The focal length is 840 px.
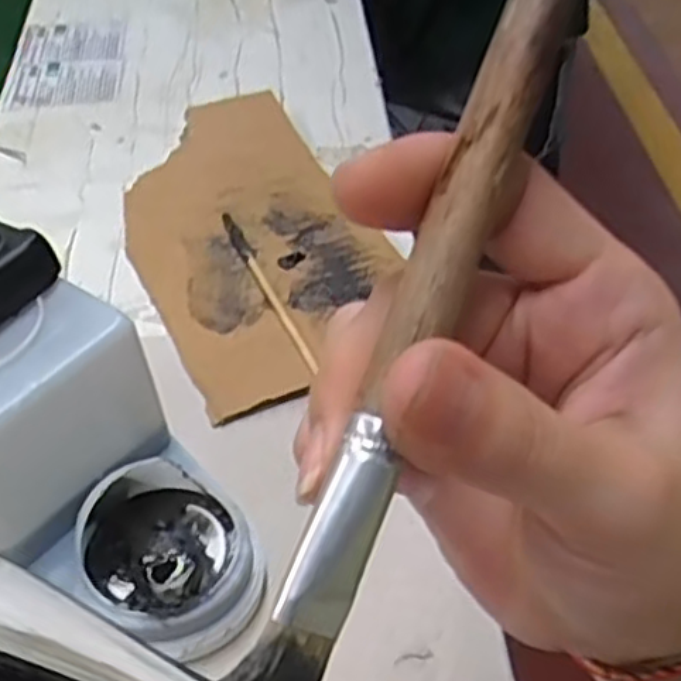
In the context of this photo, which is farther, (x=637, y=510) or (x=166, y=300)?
(x=166, y=300)

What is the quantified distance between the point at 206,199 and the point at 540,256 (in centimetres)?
43.2

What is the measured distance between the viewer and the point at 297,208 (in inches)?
22.50

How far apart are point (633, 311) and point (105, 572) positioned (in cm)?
25.7

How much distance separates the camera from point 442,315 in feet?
0.474

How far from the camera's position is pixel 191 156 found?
607 millimetres

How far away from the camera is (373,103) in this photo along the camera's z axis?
2.253 ft

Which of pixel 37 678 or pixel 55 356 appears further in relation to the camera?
pixel 55 356

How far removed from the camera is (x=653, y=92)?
225.8 centimetres

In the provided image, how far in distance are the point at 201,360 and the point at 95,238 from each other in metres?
0.148

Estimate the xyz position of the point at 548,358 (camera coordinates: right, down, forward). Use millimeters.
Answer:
(43, 5, 175)

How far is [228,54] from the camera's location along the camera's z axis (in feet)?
2.442

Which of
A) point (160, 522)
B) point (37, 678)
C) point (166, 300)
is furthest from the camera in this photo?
point (166, 300)

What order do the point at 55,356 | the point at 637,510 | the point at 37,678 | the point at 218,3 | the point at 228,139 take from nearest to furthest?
the point at 37,678
the point at 637,510
the point at 55,356
the point at 228,139
the point at 218,3

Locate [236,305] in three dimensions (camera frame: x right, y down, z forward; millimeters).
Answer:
(-60, -16, 496)

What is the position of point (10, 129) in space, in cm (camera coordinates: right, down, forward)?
(-24.6, -15.1, 66.5)

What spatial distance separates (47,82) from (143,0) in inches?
6.03

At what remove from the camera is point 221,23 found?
0.782 m

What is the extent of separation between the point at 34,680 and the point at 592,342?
0.120 m

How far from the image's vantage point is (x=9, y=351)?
33.3 cm

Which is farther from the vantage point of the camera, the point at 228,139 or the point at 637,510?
the point at 228,139

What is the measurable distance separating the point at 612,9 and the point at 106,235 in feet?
7.864

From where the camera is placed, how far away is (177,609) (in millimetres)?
326
